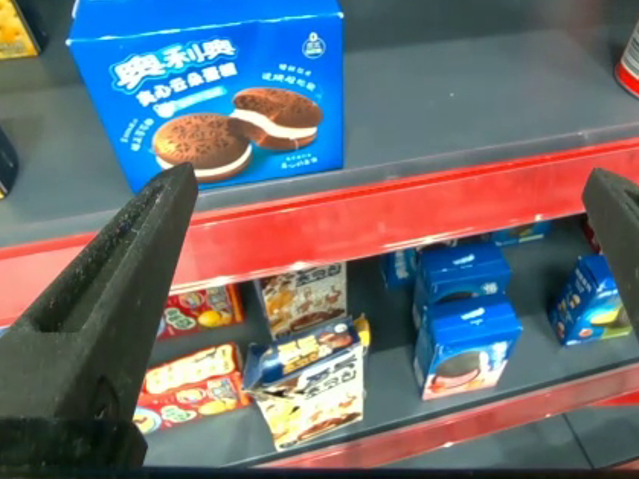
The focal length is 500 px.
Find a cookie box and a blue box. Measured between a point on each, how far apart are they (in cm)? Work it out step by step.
Cookie box: at (470, 328), depth ≈ 52.3 cm
Blue box: at (209, 58), depth ≈ 21.0 cm
Gap in the image plane ≈ 26.4 cm
Depth gap = 52.3 - 21.0 = 31.3 cm
Distance = sqrt(gap in the image plane^2 + depth gap^2) = sqrt(26.4^2 + 31.3^2) = 40.9 cm
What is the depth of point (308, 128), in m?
0.247
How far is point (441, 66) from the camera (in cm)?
34.6
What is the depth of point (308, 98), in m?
0.234
